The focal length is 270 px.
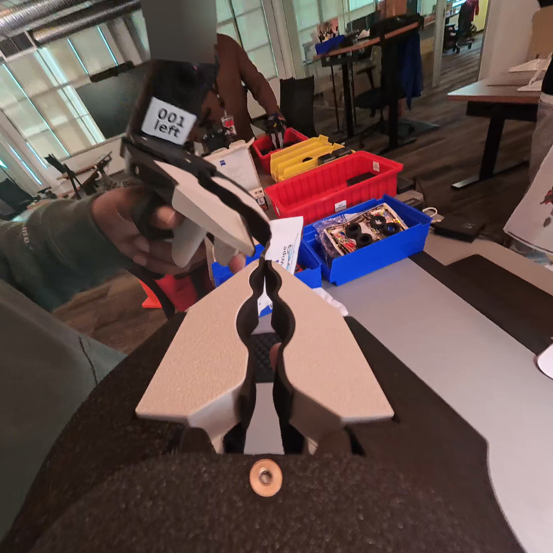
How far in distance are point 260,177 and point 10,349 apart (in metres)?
1.474

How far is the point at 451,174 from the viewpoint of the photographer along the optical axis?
2.555 metres

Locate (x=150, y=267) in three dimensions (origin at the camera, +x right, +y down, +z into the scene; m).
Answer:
(-0.128, -0.009, 0.270)

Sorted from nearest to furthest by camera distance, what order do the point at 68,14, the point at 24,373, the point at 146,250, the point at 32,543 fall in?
the point at 32,543
the point at 24,373
the point at 146,250
the point at 68,14

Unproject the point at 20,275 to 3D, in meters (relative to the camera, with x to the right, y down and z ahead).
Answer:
(-0.288, -0.001, 0.296)

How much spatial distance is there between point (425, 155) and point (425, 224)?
2826mm

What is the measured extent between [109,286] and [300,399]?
3.157 metres

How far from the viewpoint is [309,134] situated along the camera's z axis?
2.779 meters

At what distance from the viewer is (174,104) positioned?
22.6 cm

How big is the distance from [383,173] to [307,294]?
0.919 metres

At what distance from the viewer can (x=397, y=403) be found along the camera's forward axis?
0.219ft

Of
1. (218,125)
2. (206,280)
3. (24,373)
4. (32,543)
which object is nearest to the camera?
(32,543)

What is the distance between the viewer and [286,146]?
70.79 inches

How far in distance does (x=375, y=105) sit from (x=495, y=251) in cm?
328.1

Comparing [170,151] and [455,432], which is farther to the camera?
[170,151]

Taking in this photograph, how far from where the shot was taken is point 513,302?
0.588m

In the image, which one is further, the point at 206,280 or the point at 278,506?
the point at 206,280

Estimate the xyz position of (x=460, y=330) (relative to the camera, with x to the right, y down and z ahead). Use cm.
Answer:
(37.6, 11.1, 56.9)

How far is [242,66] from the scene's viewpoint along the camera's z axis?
6.572 feet

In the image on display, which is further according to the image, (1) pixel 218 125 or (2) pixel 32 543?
(1) pixel 218 125

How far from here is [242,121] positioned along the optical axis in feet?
6.754

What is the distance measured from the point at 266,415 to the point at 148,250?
1.372 feet

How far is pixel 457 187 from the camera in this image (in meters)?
2.317
